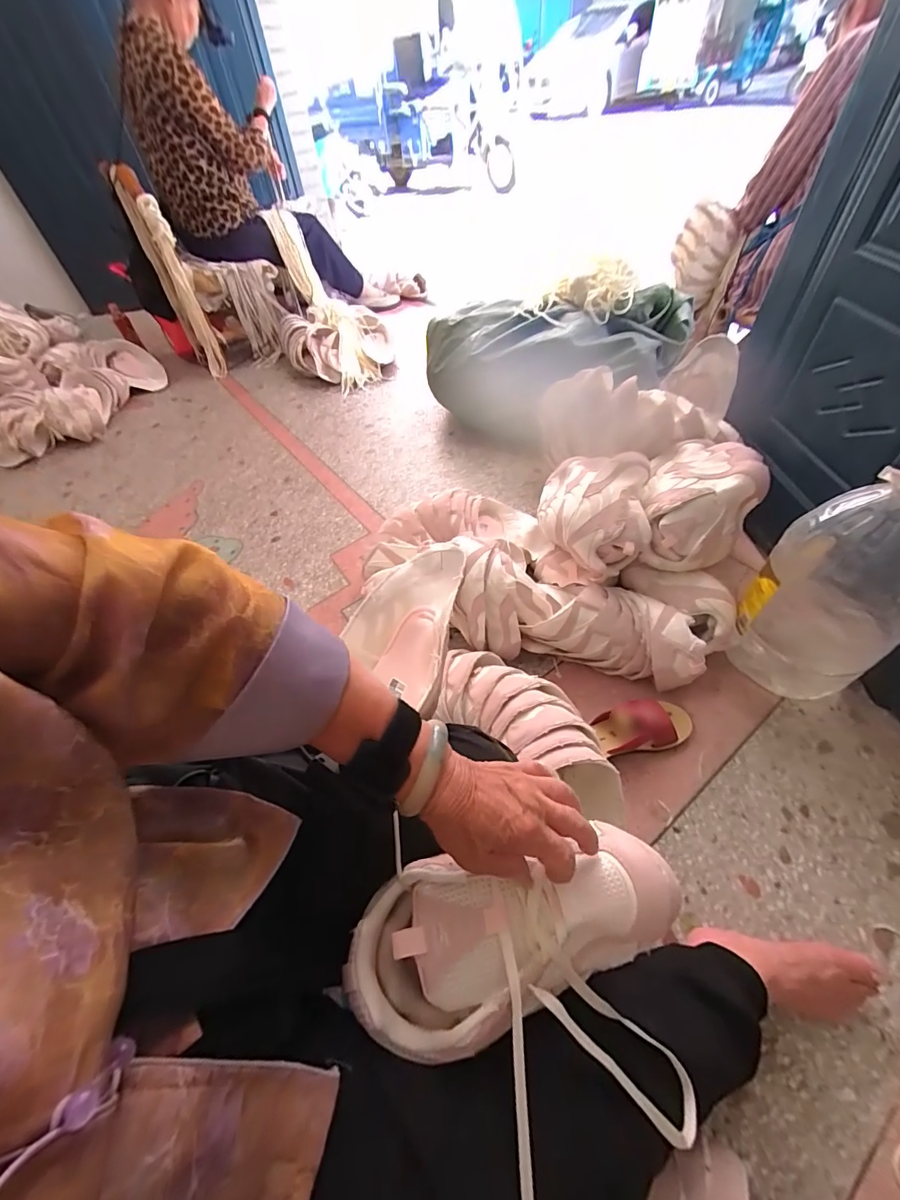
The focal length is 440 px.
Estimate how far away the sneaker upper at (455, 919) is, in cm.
33.1
